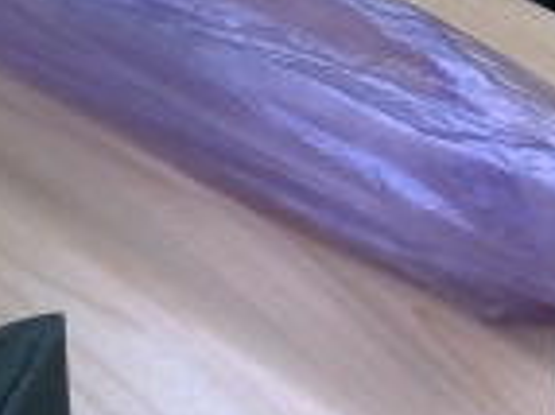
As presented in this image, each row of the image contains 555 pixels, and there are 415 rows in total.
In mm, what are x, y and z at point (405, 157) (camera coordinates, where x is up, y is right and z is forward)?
(12, 32, 216)

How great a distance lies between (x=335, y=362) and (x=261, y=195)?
0.062m

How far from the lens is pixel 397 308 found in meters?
0.225

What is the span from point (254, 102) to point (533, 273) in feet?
0.287

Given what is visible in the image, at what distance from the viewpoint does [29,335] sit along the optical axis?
90 millimetres

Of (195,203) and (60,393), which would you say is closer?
(60,393)

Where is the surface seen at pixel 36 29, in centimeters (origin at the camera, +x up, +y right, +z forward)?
(5.6, -7.6, 26.9)

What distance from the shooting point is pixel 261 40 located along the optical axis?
0.242 m

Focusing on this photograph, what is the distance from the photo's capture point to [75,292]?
21.6cm

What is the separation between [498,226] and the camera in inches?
8.17

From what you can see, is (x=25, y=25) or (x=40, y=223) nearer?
(x=40, y=223)

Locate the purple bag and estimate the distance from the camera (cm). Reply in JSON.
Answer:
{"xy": [293, 87], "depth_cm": 23.3}

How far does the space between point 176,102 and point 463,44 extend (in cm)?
8.3

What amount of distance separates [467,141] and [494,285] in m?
0.038

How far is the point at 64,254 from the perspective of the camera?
0.226m

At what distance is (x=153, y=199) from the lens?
247 millimetres

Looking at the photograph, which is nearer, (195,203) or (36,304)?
(36,304)

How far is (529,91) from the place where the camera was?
222 millimetres
